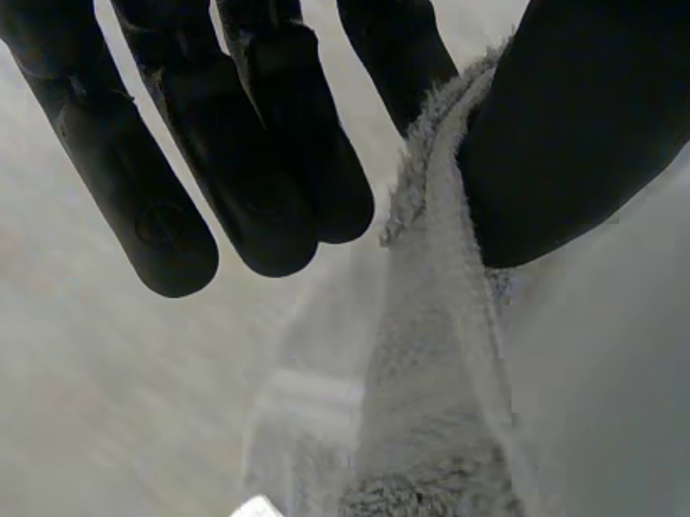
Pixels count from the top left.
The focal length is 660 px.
Is pixel (510,5) more in the foreground than pixel (234,474)? Return a boolean.
False
So how far away from us is pixel (74,413) in this picture? Round it. Tell me briefly.
That's 0.53 m.
In this picture, how far from the camera is pixel (140,352)? Round it. Tell me briefly.
Roughly 0.55 m from the viewpoint.
So is pixel (76,246) further from the camera than 1 m, would you say? Return a boolean.
False
